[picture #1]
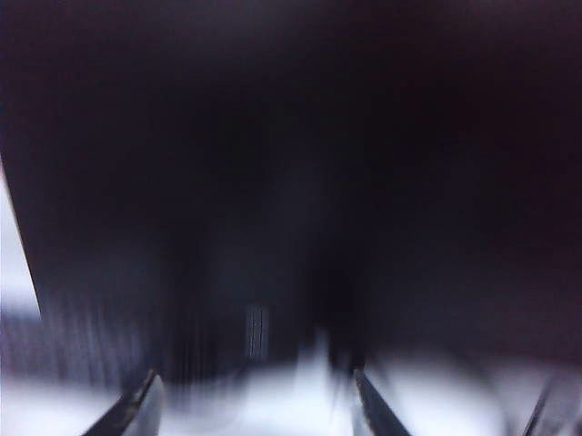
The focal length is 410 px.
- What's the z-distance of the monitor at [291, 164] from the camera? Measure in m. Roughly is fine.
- ~0.32 meters.
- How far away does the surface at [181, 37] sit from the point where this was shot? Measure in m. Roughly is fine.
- ~0.31 meters.
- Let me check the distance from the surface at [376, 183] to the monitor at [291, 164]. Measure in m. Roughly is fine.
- ~0.07 meters.
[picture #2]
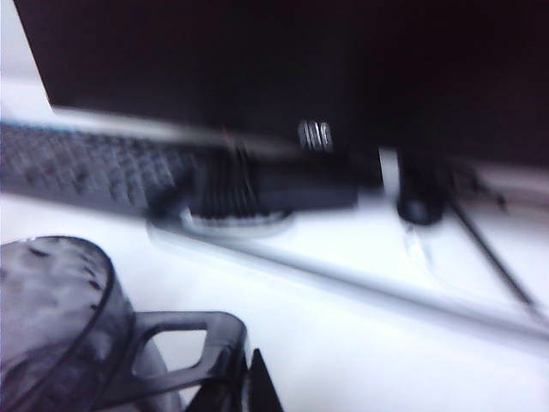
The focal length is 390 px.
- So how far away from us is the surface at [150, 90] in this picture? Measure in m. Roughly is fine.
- ~0.31 meters.
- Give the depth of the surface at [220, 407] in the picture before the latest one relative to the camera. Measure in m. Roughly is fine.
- ~0.45 meters.
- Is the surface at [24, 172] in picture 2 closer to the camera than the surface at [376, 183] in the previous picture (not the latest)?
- No.
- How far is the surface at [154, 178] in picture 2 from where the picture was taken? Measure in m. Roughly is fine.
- ~0.36 meters.
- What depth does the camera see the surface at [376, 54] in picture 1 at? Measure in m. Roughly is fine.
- ~0.27 meters.
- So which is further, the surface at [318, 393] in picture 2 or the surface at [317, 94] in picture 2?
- The surface at [317, 94] in picture 2.
